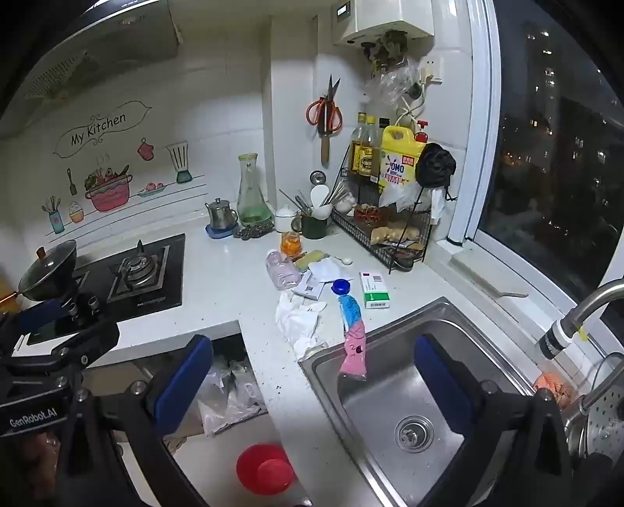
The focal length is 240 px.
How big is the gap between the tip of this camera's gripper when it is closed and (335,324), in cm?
31.5

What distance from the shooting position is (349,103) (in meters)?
0.57

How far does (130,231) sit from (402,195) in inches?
33.71

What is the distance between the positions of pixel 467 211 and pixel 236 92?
29.42 inches

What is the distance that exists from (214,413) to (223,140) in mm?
968

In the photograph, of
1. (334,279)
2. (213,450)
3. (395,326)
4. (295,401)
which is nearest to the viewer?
(295,401)

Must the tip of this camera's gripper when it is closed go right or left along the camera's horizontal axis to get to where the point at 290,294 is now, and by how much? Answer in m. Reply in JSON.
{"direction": "left", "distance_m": 0.055}

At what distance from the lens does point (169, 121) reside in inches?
19.47

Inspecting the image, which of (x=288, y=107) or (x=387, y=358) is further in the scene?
(x=288, y=107)

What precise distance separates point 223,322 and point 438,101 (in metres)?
0.68

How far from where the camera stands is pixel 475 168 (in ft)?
1.45

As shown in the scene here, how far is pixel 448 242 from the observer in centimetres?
56.0

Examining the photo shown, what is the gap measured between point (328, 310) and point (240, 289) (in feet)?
0.65

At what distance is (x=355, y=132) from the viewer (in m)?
0.62

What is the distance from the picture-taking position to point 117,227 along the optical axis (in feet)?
1.92

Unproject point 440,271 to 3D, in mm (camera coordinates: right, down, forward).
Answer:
(328, 10, 555)

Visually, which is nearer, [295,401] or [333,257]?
[295,401]

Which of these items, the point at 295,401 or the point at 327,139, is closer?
the point at 295,401

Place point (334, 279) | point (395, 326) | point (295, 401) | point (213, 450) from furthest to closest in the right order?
point (213, 450)
point (334, 279)
point (395, 326)
point (295, 401)

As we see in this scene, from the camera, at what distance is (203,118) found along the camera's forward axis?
541mm

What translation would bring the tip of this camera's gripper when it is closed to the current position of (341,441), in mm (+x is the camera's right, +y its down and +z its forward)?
(33, 197, 122)

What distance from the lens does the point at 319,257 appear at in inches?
22.95

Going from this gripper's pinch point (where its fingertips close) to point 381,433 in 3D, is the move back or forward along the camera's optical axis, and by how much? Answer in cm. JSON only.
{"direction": "forward", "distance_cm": 13.4}

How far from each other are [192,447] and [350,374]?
90.5 centimetres

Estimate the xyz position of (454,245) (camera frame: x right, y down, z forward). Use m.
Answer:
(0.369, -0.058, 0.545)

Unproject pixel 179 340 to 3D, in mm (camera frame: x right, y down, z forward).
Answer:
(-268, 143, 390)

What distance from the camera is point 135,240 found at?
63.3 cm
